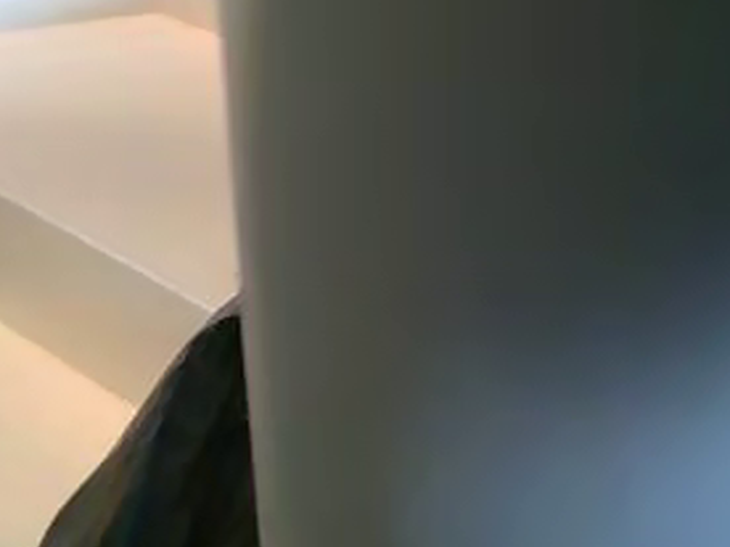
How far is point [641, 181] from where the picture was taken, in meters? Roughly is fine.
0.05 meters
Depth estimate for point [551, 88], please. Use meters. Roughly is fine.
0.05 meters
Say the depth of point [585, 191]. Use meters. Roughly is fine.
0.05 meters
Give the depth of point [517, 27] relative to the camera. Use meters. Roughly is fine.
0.05 meters
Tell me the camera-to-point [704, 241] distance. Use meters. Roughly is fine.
0.05 meters
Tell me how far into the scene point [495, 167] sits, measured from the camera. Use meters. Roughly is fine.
0.05 meters
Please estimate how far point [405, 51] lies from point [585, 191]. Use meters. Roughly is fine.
0.01 meters
